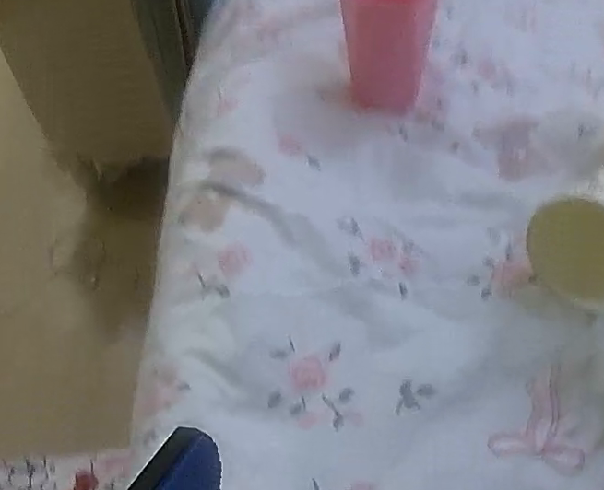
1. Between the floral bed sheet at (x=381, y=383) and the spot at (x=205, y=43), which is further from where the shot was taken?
spot at (x=205, y=43)
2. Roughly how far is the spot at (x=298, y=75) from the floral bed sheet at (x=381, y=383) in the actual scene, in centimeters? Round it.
25
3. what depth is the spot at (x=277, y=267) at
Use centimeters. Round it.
31
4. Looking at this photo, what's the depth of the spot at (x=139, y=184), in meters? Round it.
1.08
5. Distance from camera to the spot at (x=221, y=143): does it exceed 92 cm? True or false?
False
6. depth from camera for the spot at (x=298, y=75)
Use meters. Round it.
0.42
